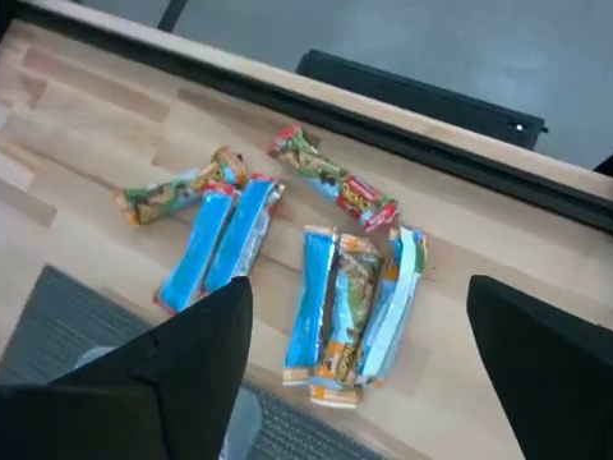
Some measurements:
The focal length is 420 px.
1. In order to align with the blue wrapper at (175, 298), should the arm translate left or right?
Left
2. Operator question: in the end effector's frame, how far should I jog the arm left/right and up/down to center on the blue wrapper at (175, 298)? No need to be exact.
Left by 6 in, down by 5 in
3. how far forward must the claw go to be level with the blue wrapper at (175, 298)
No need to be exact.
9 in
